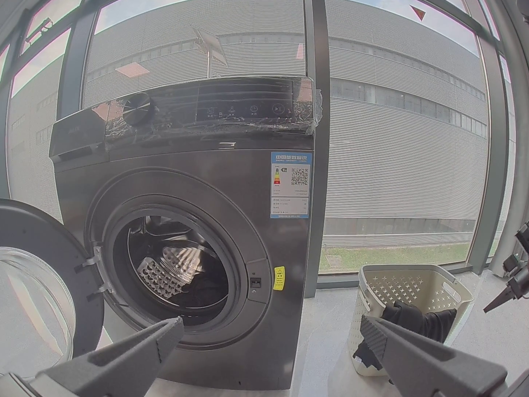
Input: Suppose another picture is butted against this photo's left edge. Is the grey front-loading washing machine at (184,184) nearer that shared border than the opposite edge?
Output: Yes.
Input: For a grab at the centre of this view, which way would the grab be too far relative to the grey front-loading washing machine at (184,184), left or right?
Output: Right.
